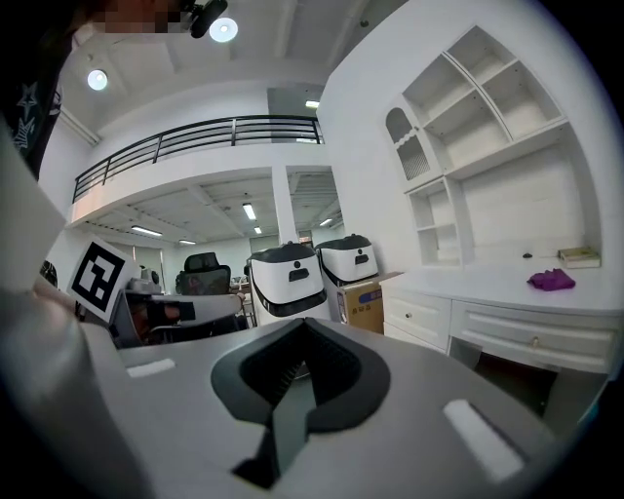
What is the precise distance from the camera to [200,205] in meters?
2.83

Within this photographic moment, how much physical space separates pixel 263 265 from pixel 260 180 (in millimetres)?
2307

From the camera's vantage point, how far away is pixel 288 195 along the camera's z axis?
80.12 inches

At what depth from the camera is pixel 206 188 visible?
2.40m

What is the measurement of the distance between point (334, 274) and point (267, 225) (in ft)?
15.29

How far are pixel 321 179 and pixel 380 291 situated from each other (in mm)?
2852

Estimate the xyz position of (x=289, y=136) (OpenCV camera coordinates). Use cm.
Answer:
(-36.9, -202.0, 232.5)

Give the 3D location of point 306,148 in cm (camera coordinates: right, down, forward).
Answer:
(-4.2, -161.7, 216.2)

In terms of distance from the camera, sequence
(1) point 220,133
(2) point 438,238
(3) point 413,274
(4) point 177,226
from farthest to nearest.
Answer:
(4) point 177,226 > (1) point 220,133 > (2) point 438,238 > (3) point 413,274

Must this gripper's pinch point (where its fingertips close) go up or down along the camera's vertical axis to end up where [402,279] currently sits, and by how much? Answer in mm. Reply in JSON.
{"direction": "down", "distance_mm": 118}

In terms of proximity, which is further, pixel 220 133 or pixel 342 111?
pixel 220 133

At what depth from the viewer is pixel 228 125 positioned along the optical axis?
201.3cm

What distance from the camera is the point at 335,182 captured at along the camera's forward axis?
219.9 cm

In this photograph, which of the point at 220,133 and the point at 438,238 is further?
the point at 220,133

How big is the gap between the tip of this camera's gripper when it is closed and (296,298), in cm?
95.9

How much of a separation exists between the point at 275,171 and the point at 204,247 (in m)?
4.34

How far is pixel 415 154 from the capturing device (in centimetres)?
68.2

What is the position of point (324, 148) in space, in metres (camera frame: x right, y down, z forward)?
(0.258, -1.694, 2.258)

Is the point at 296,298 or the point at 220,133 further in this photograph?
the point at 220,133

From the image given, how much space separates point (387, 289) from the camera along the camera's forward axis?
0.68 metres

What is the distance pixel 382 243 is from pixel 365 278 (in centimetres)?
43.8

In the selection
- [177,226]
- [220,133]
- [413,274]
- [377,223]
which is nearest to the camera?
[413,274]

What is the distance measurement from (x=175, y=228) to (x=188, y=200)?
2.00 m

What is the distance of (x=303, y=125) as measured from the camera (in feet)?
7.89

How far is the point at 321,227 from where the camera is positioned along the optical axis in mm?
5088

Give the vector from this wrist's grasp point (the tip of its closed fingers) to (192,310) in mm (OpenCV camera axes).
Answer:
(-108, 10, 10)

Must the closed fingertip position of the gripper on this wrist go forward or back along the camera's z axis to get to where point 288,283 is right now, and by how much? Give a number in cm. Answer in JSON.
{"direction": "forward", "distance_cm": 89.5}
